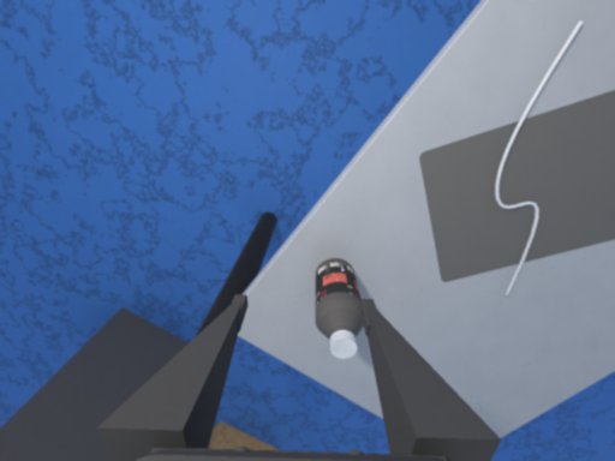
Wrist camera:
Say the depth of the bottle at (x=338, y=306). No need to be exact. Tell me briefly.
The bottle at (x=338, y=306) is at a depth of 337 mm.
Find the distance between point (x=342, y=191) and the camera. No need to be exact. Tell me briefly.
The estimated depth of point (x=342, y=191) from the camera is 400 mm.
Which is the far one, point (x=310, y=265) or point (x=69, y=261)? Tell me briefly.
Checking point (x=310, y=265) against point (x=69, y=261), the farther from the camera turns out to be point (x=69, y=261).
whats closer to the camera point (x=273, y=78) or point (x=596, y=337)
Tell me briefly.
Between point (x=596, y=337) and point (x=273, y=78), the nearer to the camera turns out to be point (x=596, y=337).
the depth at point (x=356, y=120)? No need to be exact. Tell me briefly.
Point (x=356, y=120) has a depth from the camera of 1223 mm.
